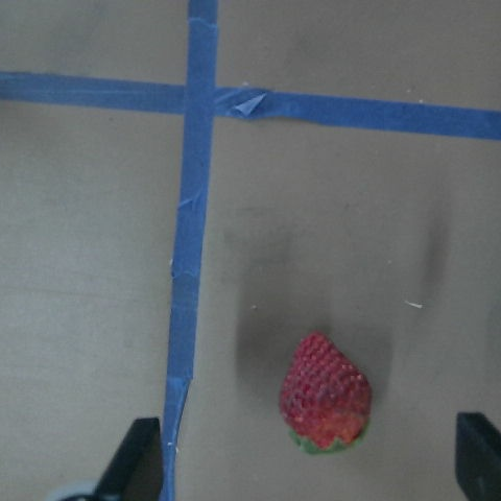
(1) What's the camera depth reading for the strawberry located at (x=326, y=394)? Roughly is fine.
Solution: 0.16 m
